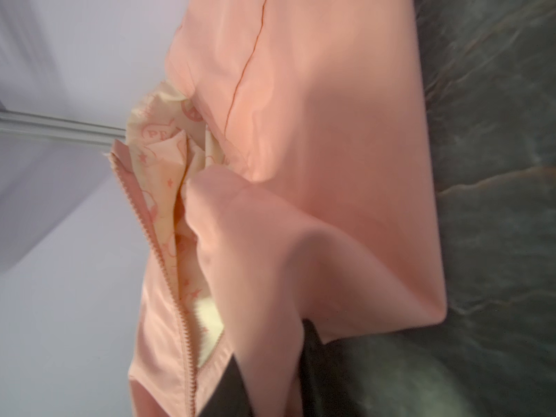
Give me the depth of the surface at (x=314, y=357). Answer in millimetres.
Depth: 67 millimetres.

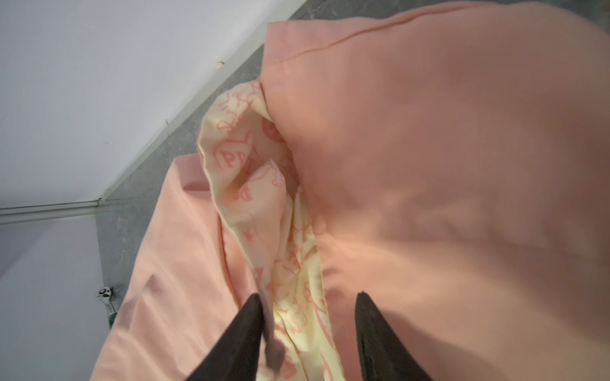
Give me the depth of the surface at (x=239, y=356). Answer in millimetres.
Depth: 70 millimetres.

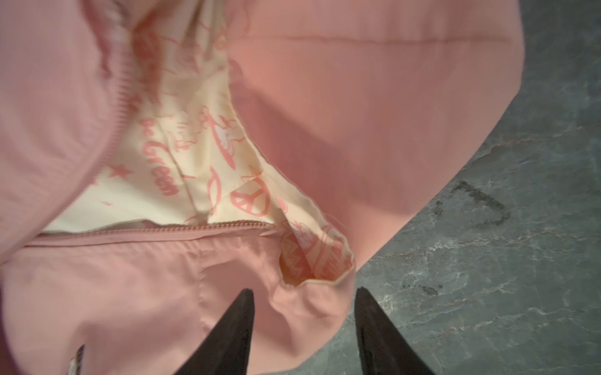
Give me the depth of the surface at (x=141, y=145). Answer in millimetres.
Depth: 134 millimetres.

